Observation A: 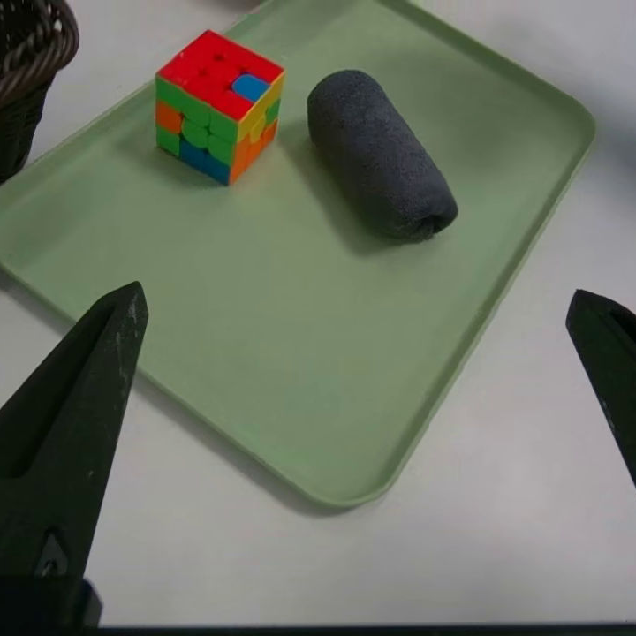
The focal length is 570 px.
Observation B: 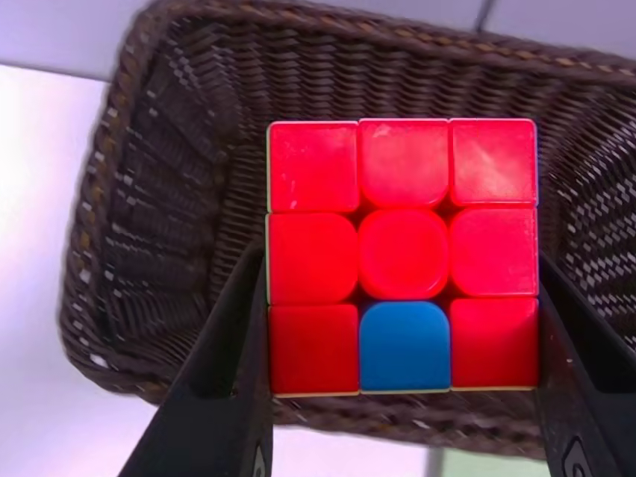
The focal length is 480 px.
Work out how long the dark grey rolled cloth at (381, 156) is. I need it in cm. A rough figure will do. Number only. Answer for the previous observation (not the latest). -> 12
